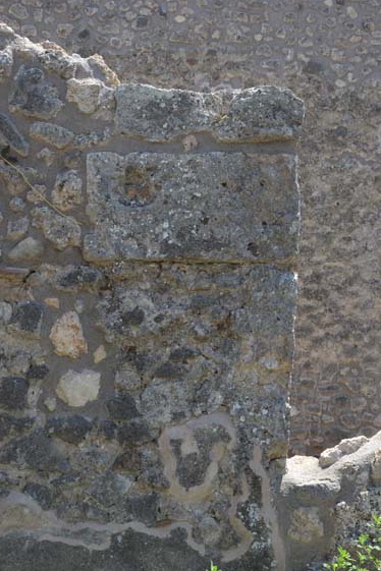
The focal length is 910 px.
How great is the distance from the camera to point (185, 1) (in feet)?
22.7

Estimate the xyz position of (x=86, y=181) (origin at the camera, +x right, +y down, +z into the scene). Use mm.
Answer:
(-370, -367, 3219)

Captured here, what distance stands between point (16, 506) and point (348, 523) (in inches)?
46.1

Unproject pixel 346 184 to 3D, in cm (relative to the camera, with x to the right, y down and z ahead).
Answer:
(118, -76, 689)

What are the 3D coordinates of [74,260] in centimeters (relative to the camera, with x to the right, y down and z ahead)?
(-41, -9, 324)

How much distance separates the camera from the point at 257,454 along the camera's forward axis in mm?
3209

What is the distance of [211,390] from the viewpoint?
323 centimetres

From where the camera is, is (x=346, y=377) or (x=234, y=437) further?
(x=346, y=377)

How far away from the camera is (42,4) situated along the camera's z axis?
6970mm

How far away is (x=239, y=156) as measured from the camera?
3.24 metres

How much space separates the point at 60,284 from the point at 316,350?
155 inches

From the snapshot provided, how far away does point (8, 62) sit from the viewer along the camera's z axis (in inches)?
128

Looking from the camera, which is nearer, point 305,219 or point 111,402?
point 111,402

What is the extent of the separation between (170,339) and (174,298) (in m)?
0.15

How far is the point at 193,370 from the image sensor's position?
10.6 ft

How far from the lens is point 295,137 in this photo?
327 centimetres

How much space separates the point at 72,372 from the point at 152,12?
4.40 meters

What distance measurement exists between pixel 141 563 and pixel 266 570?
0.44 meters

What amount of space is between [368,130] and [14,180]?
4238 mm

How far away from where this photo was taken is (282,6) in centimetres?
695

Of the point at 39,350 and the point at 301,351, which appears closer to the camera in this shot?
the point at 39,350
